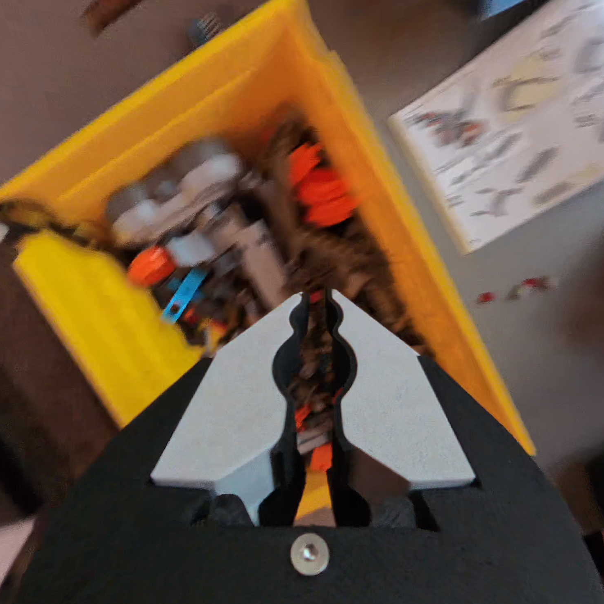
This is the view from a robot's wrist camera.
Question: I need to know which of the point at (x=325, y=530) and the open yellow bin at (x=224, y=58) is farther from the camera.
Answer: The open yellow bin at (x=224, y=58).

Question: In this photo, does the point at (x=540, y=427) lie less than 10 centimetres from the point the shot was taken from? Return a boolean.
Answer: False

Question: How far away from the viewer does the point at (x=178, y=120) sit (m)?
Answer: 0.212 metres.

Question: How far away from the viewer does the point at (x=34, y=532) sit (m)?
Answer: 1.220 metres.

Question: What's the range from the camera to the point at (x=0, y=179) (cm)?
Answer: 31.6 centimetres.

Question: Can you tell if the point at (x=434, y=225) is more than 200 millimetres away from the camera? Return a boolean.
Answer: True

